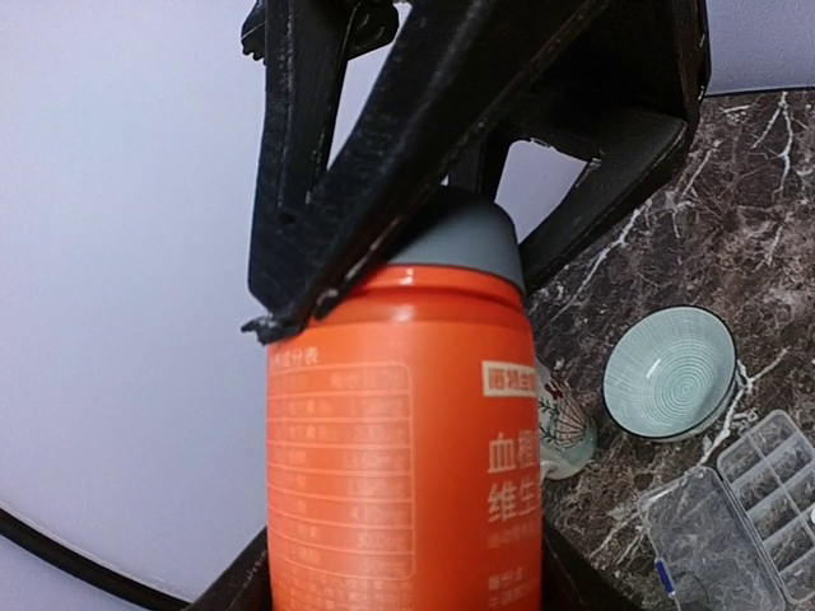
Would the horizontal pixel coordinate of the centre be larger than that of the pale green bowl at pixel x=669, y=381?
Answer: no
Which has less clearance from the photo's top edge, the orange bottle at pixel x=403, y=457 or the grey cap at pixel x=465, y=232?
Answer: the grey cap
